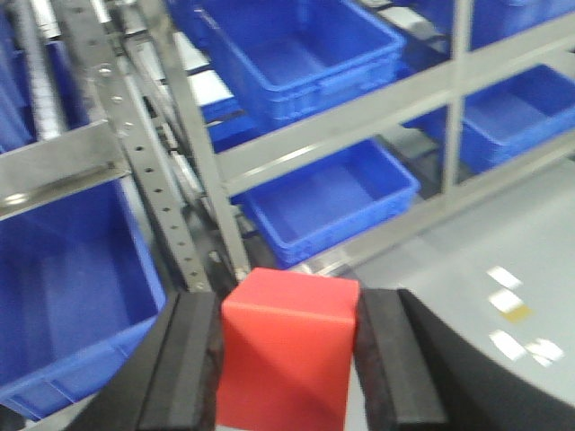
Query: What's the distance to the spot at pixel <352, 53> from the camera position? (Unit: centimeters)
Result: 106.7 centimeters.
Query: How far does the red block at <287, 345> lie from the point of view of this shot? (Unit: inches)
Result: 4.1 inches.
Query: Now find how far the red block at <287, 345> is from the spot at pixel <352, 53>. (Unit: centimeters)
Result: 105.0 centimeters.
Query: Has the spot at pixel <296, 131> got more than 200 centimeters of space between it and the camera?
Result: No.
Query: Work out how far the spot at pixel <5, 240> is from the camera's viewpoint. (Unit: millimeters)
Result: 1026 millimeters.
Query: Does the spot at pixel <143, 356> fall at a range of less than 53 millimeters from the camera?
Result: No.
